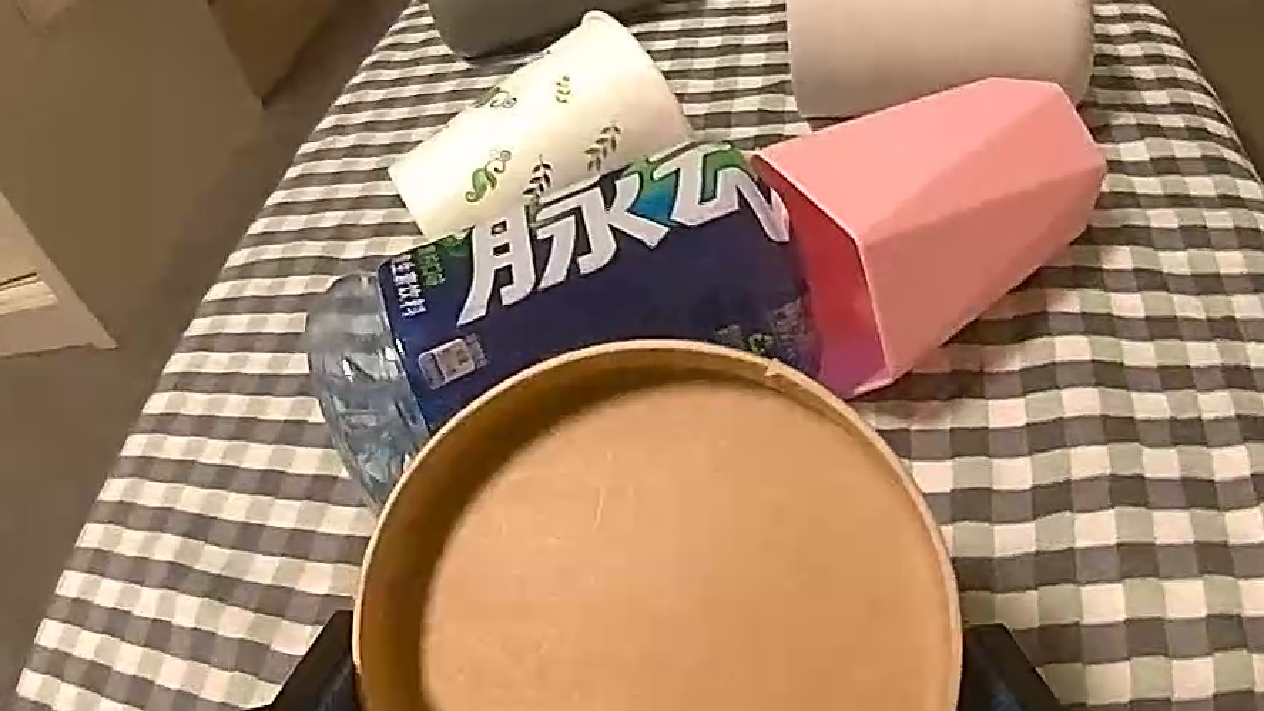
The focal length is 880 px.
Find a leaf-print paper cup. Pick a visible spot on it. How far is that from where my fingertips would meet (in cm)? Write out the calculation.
Where the fingertips would meet: pixel (682, 636), depth: about 12.9 cm
Leaf-print paper cup: pixel (543, 121), depth: about 23.4 cm
Forward = object depth - fingertip depth = 23.4 - 12.9 = 10.5 cm
Right of the fingertips: about -3.8 cm
Down from the fingertips: about -11.3 cm
Distance = sqrt(forward^2 + right^2 + down^2) = sqrt(10.5^2 + (-3.8)^2 + (-11.3)^2) = 15.9 cm
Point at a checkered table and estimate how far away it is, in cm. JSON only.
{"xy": [1127, 492], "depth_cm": 18.9}
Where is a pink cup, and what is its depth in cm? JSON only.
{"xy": [931, 207], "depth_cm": 18.7}
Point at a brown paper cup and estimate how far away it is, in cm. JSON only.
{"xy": [659, 649], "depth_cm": 10.2}
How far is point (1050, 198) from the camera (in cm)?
20.6
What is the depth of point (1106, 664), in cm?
16.6
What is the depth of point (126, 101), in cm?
113.1
